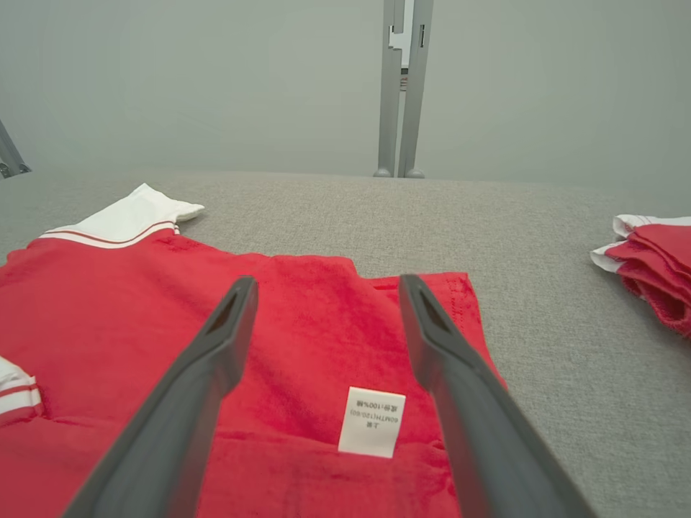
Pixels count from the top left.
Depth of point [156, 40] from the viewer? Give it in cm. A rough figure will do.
66 centimeters
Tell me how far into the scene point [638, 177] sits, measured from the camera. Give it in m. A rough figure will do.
0.70 meters
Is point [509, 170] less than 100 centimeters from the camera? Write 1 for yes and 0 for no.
1
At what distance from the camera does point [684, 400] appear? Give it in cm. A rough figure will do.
21 centimeters
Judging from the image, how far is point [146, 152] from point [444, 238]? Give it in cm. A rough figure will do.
79 centimeters
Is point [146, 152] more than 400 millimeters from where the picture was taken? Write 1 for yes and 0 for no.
1
